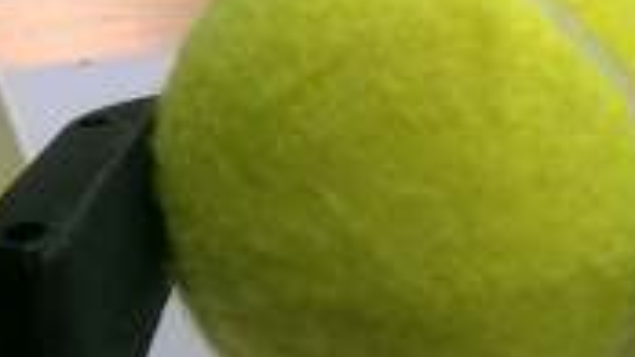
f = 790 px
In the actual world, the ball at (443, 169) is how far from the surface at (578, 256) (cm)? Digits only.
1.3
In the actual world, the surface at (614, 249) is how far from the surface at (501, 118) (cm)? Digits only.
1.4
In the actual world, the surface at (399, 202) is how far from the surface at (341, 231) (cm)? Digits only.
0.6
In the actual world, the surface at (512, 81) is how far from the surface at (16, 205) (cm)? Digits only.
5.0
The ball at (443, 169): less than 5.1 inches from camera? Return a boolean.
True
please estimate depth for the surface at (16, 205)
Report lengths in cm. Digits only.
8.1
